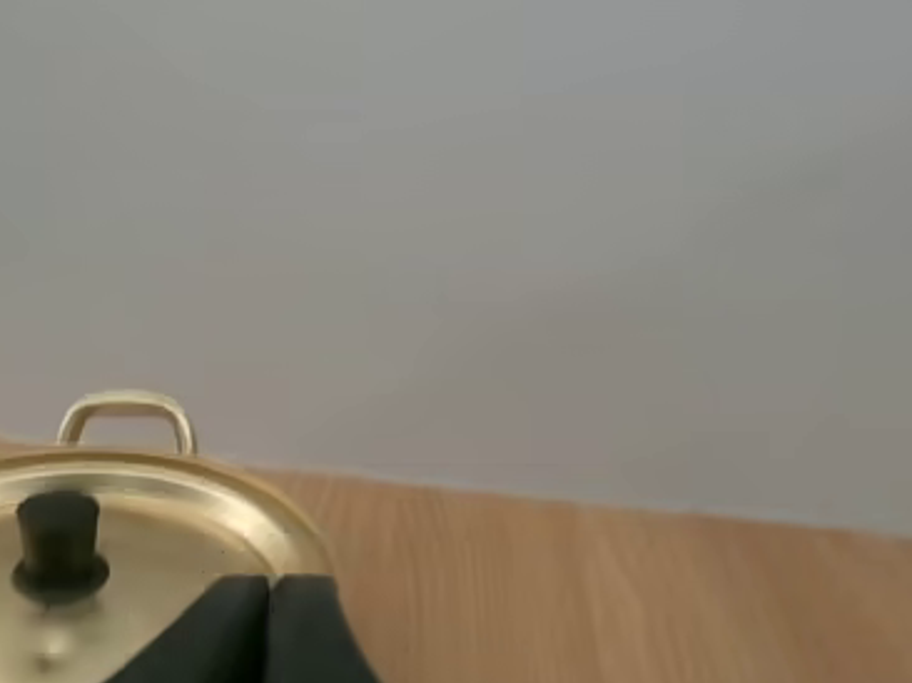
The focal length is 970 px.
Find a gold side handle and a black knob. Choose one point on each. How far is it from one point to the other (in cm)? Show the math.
Gold side handle: pixel (133, 405), depth ≈ 37.6 cm
Black knob: pixel (61, 567), depth ≈ 27.2 cm
Gap in the image plane ≈ 4.2 cm
Depth gap = 37.6 - 27.2 = 10.4 cm
Total distance = √(gap in the image plane² + depth gap²) = √(4.2² + 10.4²) = 11.2 cm
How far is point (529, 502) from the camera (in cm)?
49.3
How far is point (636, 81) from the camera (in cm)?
42.6
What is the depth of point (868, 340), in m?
0.465
